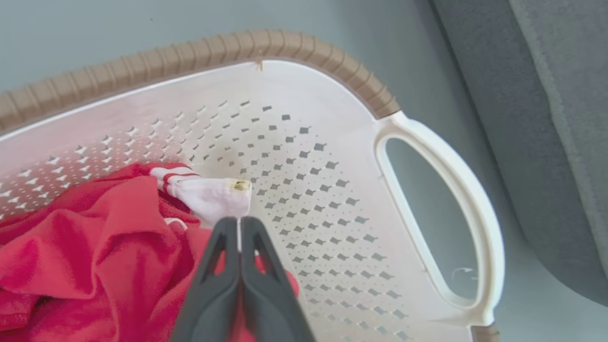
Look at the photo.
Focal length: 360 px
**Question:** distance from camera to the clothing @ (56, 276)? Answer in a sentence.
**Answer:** It's roughly 12.5 centimetres from the lens.

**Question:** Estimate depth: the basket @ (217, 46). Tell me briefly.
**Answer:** Approximately 13.5 centimetres.

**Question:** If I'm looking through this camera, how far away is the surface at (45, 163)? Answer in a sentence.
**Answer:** The surface at (45, 163) sits about 14.6 centimetres away.

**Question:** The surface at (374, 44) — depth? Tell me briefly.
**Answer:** Approximately 36.7 centimetres.

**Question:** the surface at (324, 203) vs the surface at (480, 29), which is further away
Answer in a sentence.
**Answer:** The surface at (480, 29) sits farther back.

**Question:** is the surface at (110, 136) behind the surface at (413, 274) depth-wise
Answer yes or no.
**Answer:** no

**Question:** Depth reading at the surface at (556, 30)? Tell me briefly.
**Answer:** Roughly 28.8 centimetres from the viewpoint.

